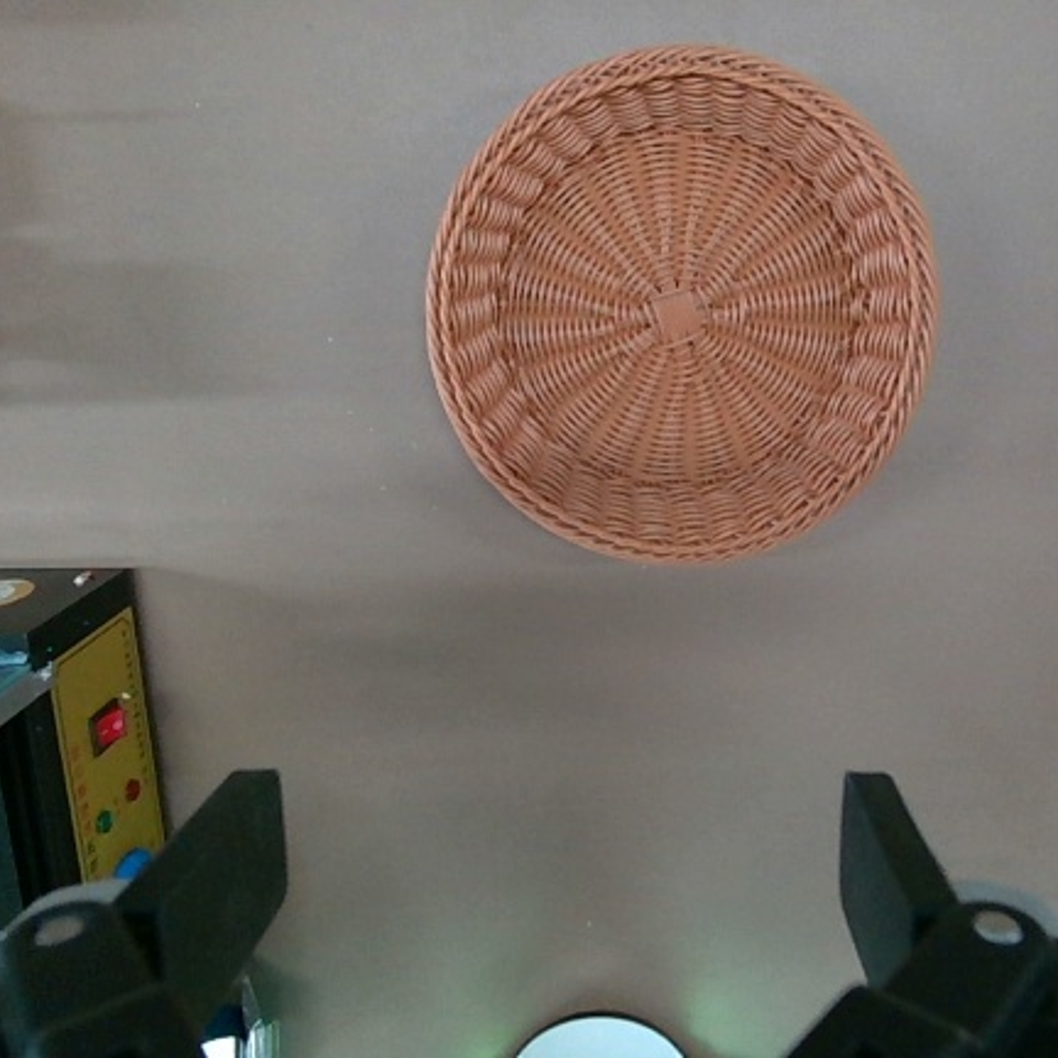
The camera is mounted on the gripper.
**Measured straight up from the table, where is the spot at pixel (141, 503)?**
0.0 inches.

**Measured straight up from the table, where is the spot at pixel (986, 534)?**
0.0 inches.

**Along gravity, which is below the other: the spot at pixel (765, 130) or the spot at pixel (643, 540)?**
The spot at pixel (765, 130).

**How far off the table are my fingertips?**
18.0 inches.

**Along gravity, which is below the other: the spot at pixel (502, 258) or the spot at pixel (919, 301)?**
The spot at pixel (502, 258).

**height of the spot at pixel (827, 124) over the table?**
2.1 inches.

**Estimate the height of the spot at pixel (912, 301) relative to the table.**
2.2 inches.

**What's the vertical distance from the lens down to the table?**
23.8 inches.

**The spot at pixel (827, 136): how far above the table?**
1.9 inches.

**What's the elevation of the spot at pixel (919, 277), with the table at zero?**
2.2 inches.

